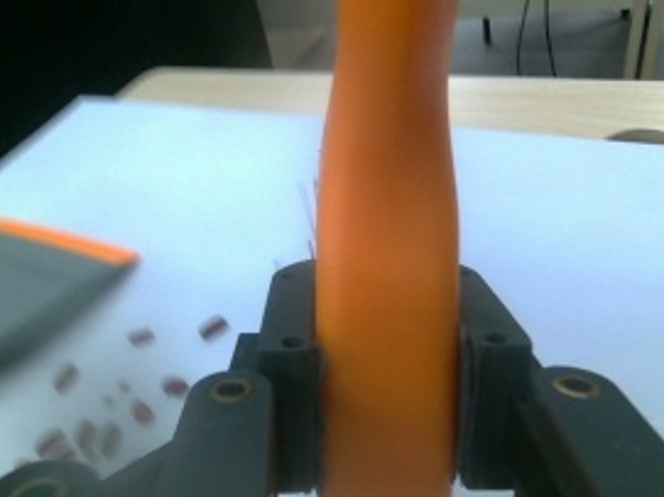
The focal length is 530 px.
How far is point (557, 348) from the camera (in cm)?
23.9
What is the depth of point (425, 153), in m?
0.083
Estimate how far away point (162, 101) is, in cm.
57.5
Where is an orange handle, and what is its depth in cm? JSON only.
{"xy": [385, 226], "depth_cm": 8.1}
